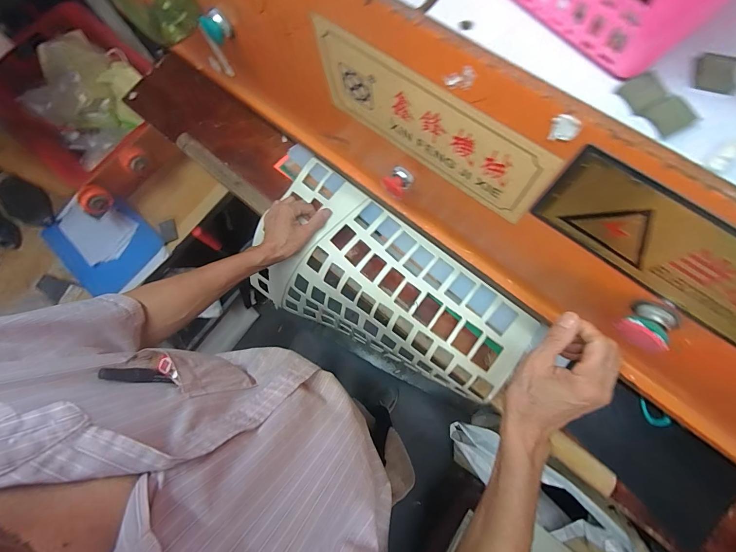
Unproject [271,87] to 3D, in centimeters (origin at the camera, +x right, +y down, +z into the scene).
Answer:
(-16.7, -32.8, 59.7)

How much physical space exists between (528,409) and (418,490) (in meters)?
1.164

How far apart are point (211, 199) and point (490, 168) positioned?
817 mm

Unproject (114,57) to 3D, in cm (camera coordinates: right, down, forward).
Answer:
(-70.1, -60.4, 95.0)

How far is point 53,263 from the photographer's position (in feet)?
3.073

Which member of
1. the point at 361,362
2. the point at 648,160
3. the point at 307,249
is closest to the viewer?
the point at 648,160

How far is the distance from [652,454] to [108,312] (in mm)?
803

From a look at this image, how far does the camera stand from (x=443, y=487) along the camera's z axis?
1.283 metres

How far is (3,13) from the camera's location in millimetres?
1053

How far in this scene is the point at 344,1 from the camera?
28.9 centimetres

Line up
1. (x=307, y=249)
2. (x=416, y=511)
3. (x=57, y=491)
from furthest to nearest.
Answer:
(x=416, y=511) → (x=307, y=249) → (x=57, y=491)

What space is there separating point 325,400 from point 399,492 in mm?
240

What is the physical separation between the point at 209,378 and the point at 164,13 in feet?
1.721

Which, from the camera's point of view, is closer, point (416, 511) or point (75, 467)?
point (75, 467)

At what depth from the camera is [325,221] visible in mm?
614

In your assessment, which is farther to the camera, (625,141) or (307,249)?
(307,249)

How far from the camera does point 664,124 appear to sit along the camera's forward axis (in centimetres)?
22.6

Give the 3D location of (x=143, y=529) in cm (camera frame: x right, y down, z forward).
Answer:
(-11.3, 12.8, 17.3)

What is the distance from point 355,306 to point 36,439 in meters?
0.461

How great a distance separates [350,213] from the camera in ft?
2.021

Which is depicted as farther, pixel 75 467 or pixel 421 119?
pixel 421 119

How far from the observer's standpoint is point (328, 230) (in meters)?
0.615

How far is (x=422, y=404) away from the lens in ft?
4.761
